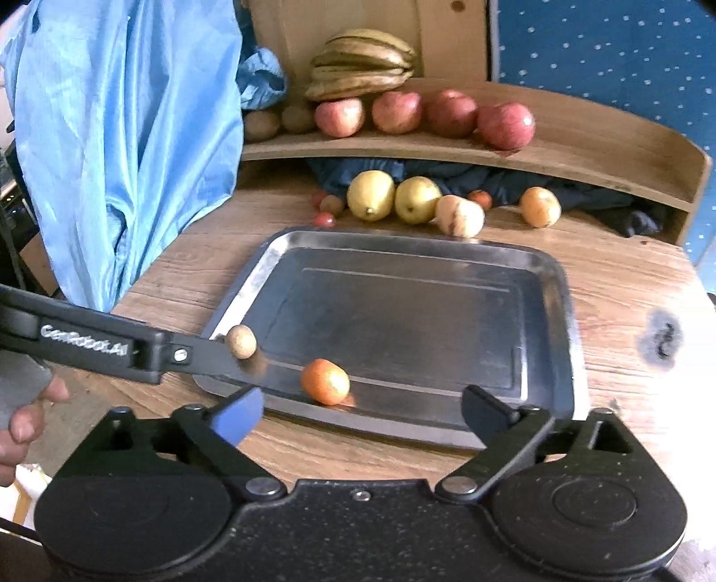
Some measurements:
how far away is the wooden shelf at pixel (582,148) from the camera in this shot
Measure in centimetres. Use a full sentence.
From where the picture was taken, the wooden shelf at pixel (582,148) is about 34.4 centimetres away.
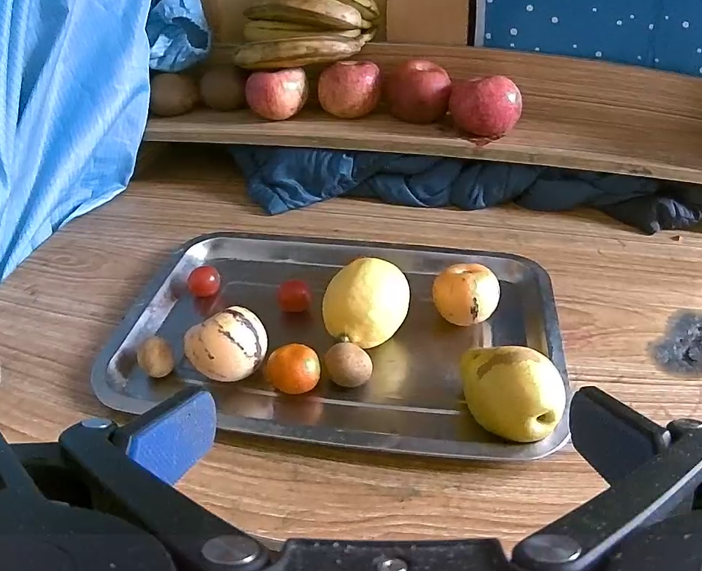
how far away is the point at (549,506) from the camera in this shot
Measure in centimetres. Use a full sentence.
From where the picture was taken, the point at (549,506) is about 27.7 centimetres away.
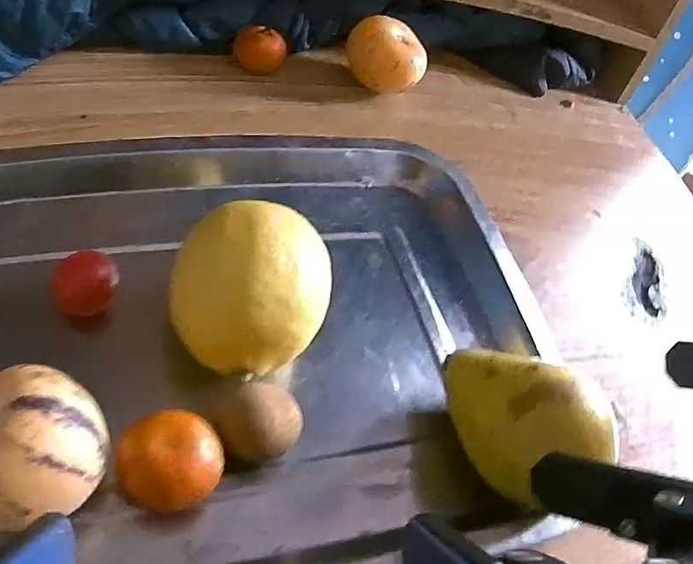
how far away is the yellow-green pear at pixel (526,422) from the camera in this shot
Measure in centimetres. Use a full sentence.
From where the picture was taken, the yellow-green pear at pixel (526,422) is about 20.6 centimetres away.
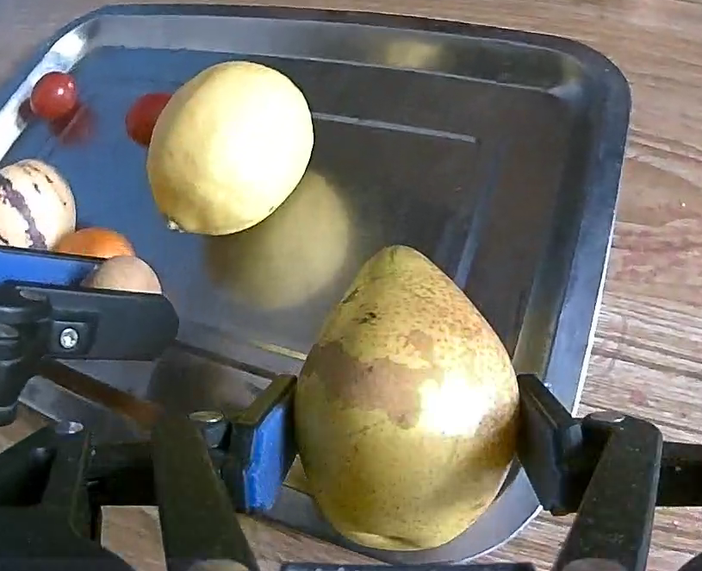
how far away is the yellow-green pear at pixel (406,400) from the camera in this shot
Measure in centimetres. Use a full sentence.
From where the picture was taken, the yellow-green pear at pixel (406,400) is about 11.4 centimetres away.
